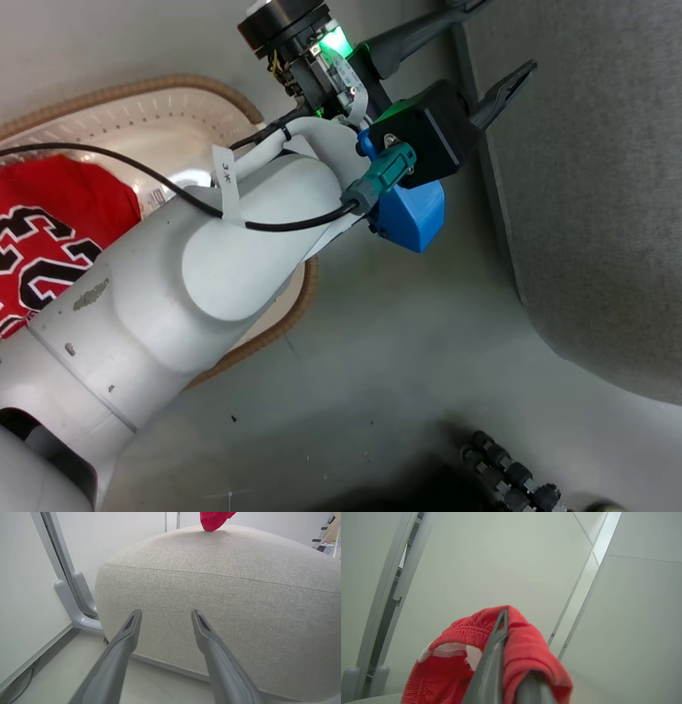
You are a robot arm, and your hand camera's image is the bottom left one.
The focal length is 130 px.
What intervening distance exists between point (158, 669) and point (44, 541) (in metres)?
0.507

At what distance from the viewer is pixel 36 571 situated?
34.7 cm

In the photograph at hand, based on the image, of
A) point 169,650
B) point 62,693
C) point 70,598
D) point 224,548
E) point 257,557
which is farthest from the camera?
point 70,598

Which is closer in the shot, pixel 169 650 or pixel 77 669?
pixel 169 650

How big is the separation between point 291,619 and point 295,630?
0.016 meters

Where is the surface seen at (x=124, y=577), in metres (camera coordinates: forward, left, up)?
(0.245, 0.084, 0.050)

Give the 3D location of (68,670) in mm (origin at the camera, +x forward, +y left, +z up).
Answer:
(409, 328, -218)

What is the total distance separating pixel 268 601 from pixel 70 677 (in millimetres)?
549

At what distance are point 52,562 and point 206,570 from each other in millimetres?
459

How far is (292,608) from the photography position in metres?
0.171

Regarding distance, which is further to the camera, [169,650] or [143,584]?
[169,650]

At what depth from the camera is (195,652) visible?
24.9 cm

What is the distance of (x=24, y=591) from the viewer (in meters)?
0.325

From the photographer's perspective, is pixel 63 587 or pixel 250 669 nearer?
pixel 250 669

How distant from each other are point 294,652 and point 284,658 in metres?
0.017

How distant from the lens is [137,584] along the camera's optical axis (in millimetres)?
235

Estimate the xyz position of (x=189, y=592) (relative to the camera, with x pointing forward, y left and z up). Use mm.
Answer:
(208, -32, 18)

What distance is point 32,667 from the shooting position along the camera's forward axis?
405mm

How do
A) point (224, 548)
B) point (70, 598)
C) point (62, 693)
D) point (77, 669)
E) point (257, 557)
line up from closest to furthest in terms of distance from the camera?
point (257, 557)
point (224, 548)
point (62, 693)
point (77, 669)
point (70, 598)

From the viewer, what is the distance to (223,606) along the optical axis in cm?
19.6

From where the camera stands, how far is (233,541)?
266mm

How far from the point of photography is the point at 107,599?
27.2cm

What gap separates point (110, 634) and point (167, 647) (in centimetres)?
15.3
